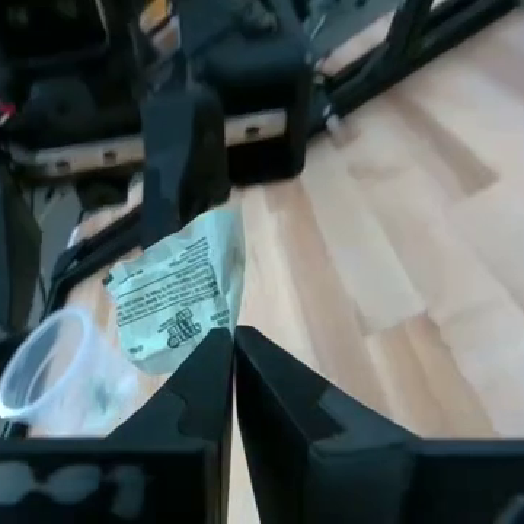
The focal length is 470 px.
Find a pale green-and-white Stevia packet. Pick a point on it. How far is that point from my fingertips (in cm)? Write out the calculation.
Where the fingertips would meet: at (237, 349), depth: about 11.0 cm
Pale green-and-white Stevia packet: at (176, 288), depth: about 12.0 cm
Ahead = object depth - fingertip depth = 12.0 - 11.0 = 1.0 cm
Right of the fingertips: about -1.4 cm
Down from the fingertips: about -1.3 cm
Straight-line distance = sqrt(ahead^2 + right^2 + down^2) = sqrt(1.0^2 + (-1.4)^2 + (-1.3)^2) = 2.2 cm
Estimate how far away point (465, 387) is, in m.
0.26
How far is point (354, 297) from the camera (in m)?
0.34
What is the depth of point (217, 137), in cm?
17.8
